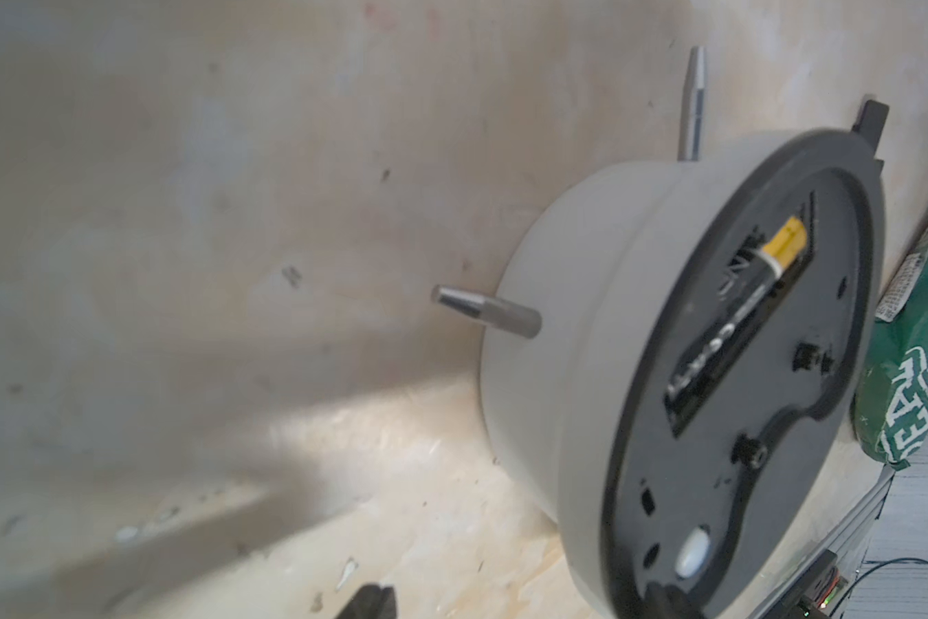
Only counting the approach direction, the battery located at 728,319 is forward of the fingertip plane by 18 millimetres.
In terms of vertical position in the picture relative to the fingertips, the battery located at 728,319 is further up.
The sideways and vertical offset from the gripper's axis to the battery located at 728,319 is 43 millimetres right and 50 millimetres up.
